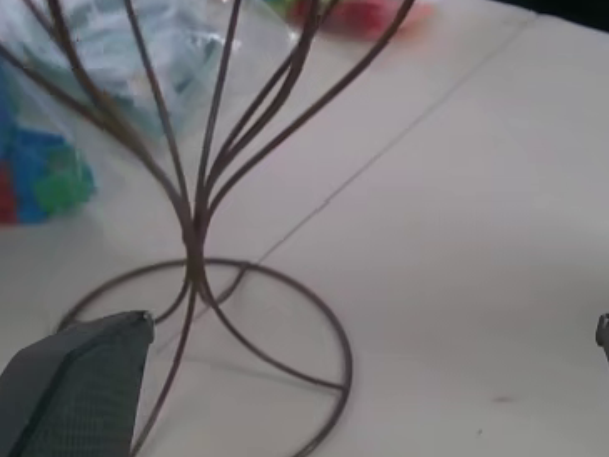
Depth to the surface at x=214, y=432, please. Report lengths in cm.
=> ~28.9 cm.
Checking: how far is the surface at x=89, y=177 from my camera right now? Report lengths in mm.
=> ~408 mm.
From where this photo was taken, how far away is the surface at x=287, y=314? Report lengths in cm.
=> ~35.2 cm.
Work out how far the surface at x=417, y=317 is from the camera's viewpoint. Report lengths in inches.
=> ~14.0 in.
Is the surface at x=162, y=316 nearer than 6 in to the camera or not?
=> No.
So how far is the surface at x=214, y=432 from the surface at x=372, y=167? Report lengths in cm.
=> ~24.6 cm.
